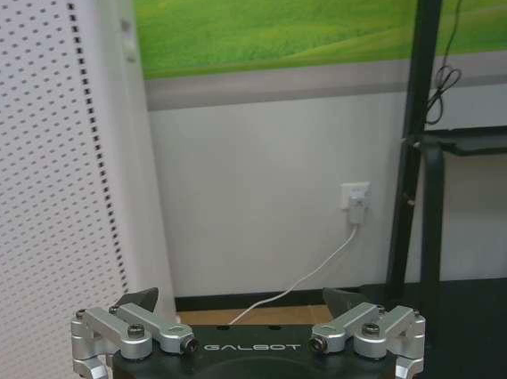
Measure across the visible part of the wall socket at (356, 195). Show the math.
Physical span ≈ 8.1 cm
Edges: (341, 195), (369, 195)
Apparent span = 369 - 341 = 28 px
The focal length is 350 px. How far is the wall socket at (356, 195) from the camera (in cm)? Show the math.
Depth = focal length × physical span / apparent span = 350 × 8.1 / 28 = 101.2 cm
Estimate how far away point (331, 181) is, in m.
1.065
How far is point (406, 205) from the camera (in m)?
0.959
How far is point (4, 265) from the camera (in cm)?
61.2
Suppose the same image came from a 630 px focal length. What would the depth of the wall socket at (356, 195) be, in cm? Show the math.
Depth = focal length × physical span / apparent span = 630 × 8.1 / 28 = 182.2 cm
